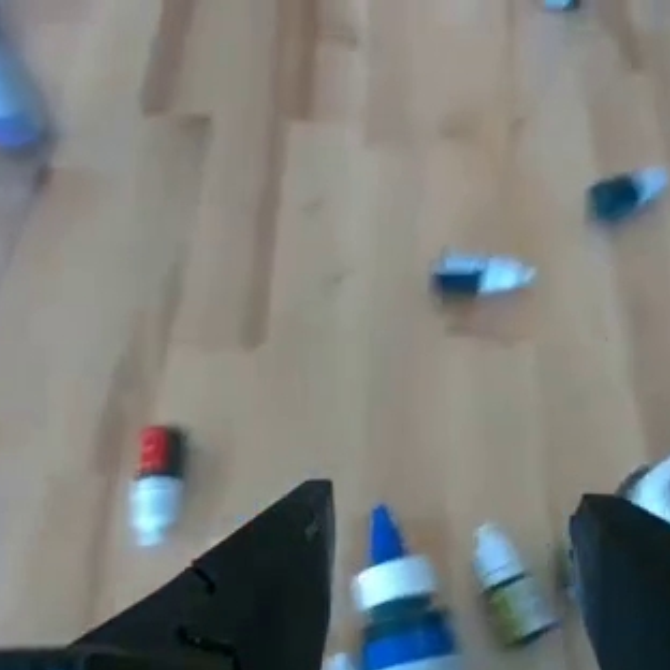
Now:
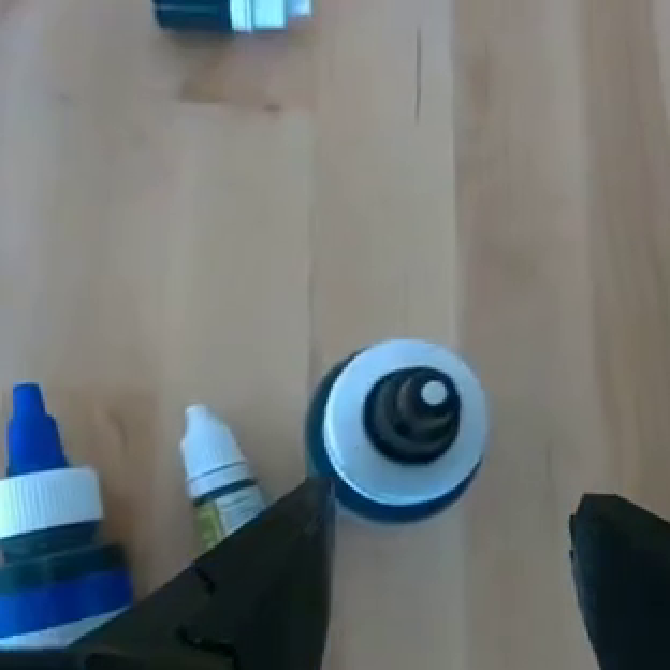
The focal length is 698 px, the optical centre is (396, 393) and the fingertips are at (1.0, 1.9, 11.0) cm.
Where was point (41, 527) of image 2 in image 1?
[401, 597]
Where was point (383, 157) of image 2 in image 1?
[582, 369]
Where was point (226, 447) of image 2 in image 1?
[510, 550]
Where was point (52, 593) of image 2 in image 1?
[400, 643]
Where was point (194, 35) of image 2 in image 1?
[454, 295]
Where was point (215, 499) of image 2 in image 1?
[503, 588]
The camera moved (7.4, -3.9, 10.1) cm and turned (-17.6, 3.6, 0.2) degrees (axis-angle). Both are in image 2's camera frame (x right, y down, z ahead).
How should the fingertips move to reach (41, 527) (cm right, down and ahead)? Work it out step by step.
Match in image 1: (401, 597)
Lens distortion: small
Corrected for the turn = (401, 597) rotated by (17.6, -3.6, -0.2) degrees = (358, 377)
Parallax in x = 358 - 41 = 317 px
Pixels from centre = 358 - 396 = -38 px
Depth = (focal length * move right - pixels from centre * move ahead) / parallax = (698 * 7.4 - (-38) * 10.1) / 317 = (5165.2 - (-383.8)) / 317 = 5549 / 317 = 17.5 cm
Right of the camera = (x - centre x) * depth / focal length = (41 - 396) * 17.5 / 698 = -8.9 cm
Down from the camera = (y - centre y) * depth / focal length = (527 - 393) * 17.5 / 698 = 3.4 cm
From the fingertips = (right, down, depth) - fingertips = (-8.9, 3.4, 17.5) - (1.0, 1.9, 11.0) = (-9.9, 1.5, 6.5) cm
Between the fingers? no
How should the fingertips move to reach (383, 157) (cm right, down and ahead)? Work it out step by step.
Match in image 1: (582, 369)
Lens distortion: small
Corrected for the turn = (582, 369) rotated by (17.6, -3.6, -0.2) degrees = (545, 146)
Parallax in x = 545 - 383 = 162 px
Pixels from centre = 545 - 396 = 149 px
Depth = (focal length * move right - pixels from centre * move ahead) / parallax = (698 * 7.4 - 149 * 10.1) / 162 = (5165.2 - 1504.9) / 162 = 3660.3 / 162 = 22.6 cm
Right of the camera = (x - centre x) * depth / focal length = (383 - 396) * 22.6 / 698 = -0.4 cm
Down from the camera = (y - centre y) * depth / focal length = (157 - 393) * 22.6 / 698 = -7.6 cm
From the fingertips = (right, down, depth) - fingertips = (-0.4, -7.6, 22.6) - (1.0, 1.9, 11.0) = (-1.4, -9.5, 11.6) cm
Between the fingers? no
